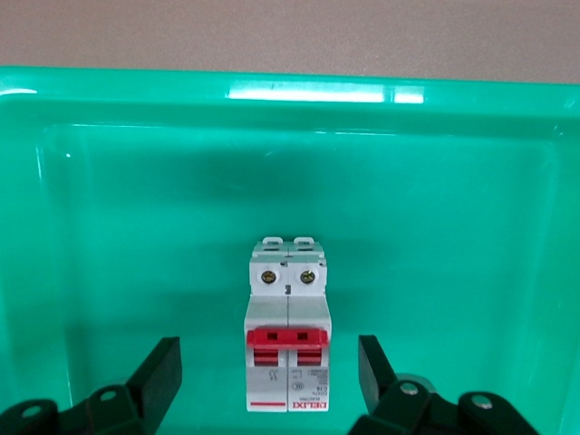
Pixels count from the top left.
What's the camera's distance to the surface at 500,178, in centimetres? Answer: 19 centimetres
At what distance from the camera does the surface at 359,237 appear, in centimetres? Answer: 20 centimetres
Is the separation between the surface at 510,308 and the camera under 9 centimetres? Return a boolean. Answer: false
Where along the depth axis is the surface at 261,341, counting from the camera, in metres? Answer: 0.14 metres
